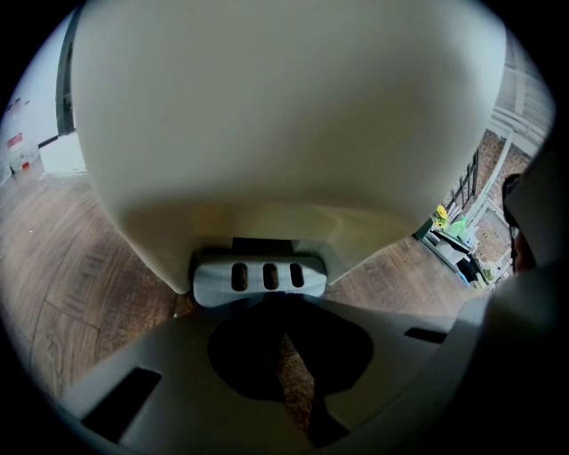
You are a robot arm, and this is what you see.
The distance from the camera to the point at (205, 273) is 0.102 m.
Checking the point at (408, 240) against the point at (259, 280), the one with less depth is the point at (259, 280).
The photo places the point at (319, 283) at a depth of 0.115 m.
